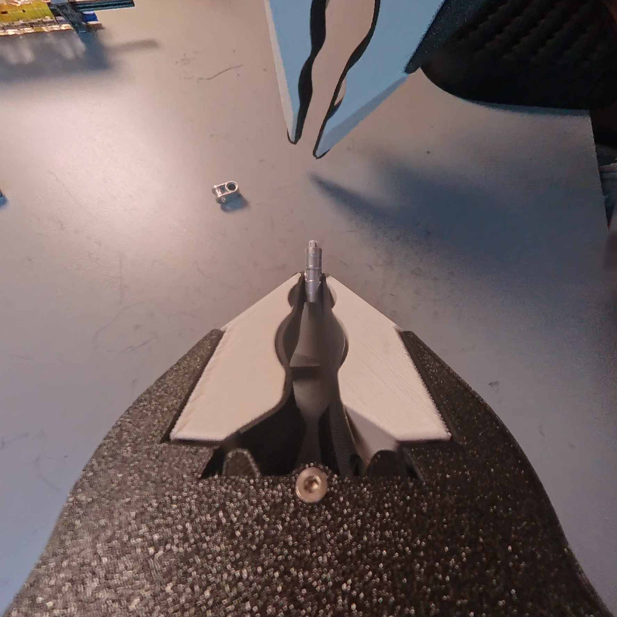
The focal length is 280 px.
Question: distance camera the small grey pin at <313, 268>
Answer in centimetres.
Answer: 12.3 centimetres.

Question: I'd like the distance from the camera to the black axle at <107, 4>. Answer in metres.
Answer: 0.185 metres.

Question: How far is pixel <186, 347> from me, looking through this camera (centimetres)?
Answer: 14.9 centimetres.

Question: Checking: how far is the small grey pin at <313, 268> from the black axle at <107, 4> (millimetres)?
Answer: 230 millimetres.

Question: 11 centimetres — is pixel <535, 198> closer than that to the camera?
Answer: No.

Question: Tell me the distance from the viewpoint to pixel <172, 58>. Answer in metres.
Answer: 0.200 metres.

